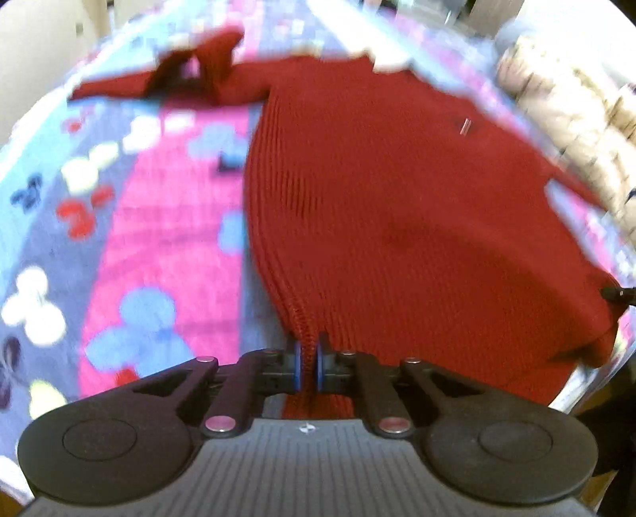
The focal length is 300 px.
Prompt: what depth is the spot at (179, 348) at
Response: 6.7 inches.

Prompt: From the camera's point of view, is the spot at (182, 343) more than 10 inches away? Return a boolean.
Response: False

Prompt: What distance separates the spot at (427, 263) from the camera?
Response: 9.3 inches.

